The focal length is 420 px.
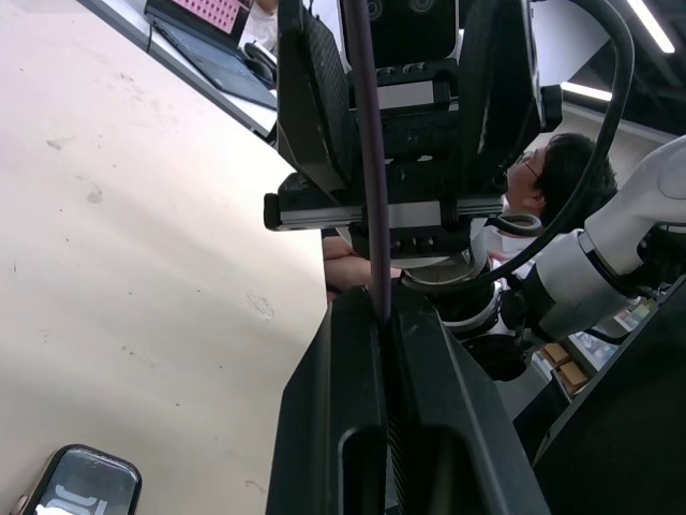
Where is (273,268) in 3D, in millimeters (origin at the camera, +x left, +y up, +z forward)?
(61, -11, 388)

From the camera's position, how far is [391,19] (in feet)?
0.465

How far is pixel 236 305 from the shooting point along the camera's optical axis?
0.307 meters

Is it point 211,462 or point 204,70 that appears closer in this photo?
point 211,462

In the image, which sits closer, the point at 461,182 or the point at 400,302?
the point at 400,302

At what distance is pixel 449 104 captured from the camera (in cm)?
13.4

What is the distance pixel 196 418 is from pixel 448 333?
18.0 cm

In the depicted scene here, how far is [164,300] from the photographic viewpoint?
0.260 meters

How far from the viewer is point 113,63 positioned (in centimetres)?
49.5

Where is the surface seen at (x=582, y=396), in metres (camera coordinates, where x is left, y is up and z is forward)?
(-0.131, -0.075, 0.222)

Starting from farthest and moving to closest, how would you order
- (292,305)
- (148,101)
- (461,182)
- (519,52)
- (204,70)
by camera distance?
(204,70) → (148,101) → (292,305) → (461,182) → (519,52)

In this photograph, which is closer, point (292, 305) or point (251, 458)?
point (251, 458)

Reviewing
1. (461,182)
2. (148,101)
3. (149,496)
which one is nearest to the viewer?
(461,182)

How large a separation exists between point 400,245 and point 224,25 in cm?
100.8

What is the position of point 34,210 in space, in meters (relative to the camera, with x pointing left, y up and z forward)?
(0.179, 0.027, 0.243)

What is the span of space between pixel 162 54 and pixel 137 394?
74.3 centimetres

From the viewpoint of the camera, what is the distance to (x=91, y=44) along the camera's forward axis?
1.622 feet

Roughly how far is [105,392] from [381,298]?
17.0 cm

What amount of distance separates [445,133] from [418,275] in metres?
0.146

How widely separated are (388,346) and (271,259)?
335mm

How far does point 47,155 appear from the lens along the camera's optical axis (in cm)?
28.8

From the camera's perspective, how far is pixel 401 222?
127 mm

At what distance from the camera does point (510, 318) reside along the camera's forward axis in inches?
12.85
